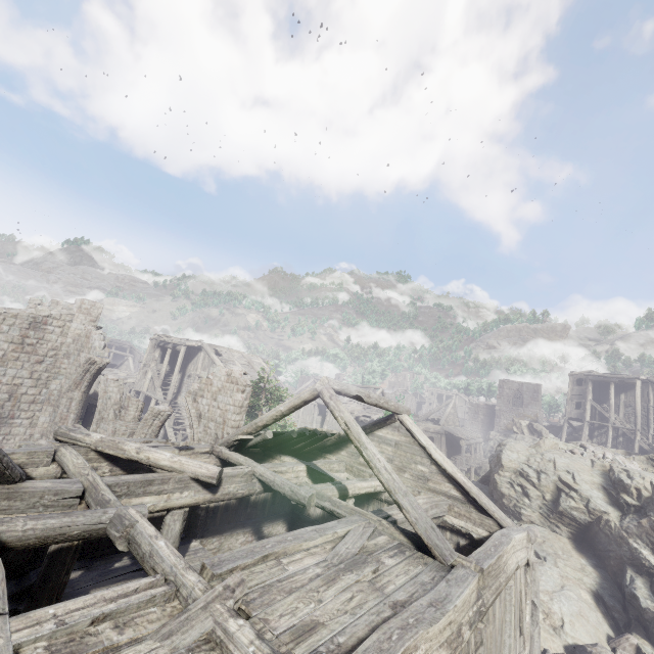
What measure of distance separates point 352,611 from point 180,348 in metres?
30.1

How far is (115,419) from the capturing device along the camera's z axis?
57.6 ft

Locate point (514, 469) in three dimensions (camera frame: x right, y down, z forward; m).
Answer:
(10.88, 8.27, 18.97)

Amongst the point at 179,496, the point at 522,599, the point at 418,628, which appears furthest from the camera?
the point at 522,599

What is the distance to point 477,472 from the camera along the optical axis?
38688mm

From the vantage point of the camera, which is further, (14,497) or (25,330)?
(25,330)

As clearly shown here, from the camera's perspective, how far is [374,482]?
38.0 feet

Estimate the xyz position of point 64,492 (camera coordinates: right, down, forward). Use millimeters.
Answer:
(-5182, 3263, 6465)

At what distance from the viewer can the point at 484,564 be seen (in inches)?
266

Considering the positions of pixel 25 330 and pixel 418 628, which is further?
pixel 25 330

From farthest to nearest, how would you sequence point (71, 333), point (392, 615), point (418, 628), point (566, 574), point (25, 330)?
point (71, 333)
point (25, 330)
point (566, 574)
point (392, 615)
point (418, 628)

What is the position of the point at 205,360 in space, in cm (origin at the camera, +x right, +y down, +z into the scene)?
(-1186, 325, 3203)

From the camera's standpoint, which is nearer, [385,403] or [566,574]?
[385,403]

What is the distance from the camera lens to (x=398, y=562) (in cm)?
635

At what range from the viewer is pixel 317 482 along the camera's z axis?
11508 mm

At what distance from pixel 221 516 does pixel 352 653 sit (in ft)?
32.8

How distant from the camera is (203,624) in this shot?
384 centimetres

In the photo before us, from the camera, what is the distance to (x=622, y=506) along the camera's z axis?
1487 cm

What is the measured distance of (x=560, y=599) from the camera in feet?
41.8

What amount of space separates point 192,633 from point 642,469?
23099mm

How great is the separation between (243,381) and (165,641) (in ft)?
36.1

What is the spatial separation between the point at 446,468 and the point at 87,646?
10465 mm

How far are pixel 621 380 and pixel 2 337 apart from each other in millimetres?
54283
